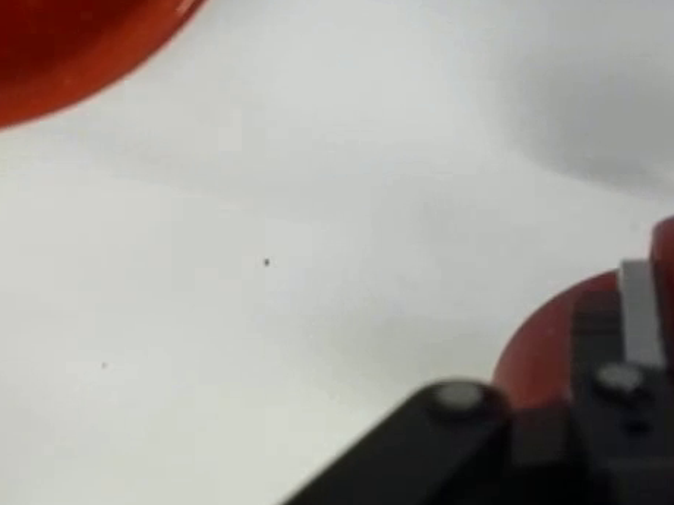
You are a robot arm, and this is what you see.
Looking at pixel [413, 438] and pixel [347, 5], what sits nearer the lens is pixel [413, 438].
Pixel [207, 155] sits 27.6 centimetres from the camera.
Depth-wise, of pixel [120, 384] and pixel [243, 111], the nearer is pixel [243, 111].
